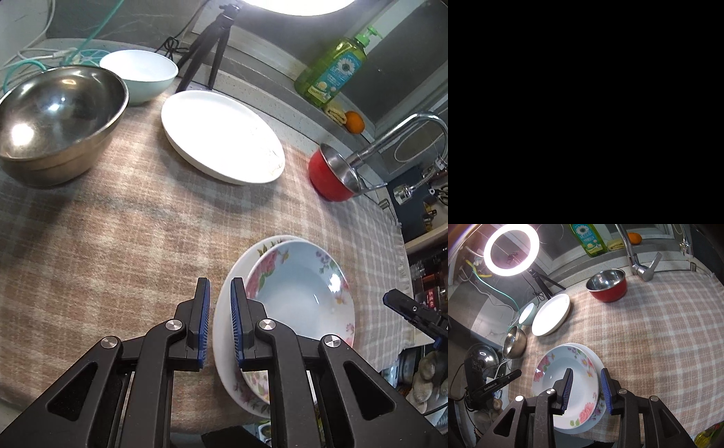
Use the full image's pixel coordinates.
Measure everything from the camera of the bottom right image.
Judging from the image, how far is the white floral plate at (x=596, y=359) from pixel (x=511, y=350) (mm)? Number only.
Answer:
318
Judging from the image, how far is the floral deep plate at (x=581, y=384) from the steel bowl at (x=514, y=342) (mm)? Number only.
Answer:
290
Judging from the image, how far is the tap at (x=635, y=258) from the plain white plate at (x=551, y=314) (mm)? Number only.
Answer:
357
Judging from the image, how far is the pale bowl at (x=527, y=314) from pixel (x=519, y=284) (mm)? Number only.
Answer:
254
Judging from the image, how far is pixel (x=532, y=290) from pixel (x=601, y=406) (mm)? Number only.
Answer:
638
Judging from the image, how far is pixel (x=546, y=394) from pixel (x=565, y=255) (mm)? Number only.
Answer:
626
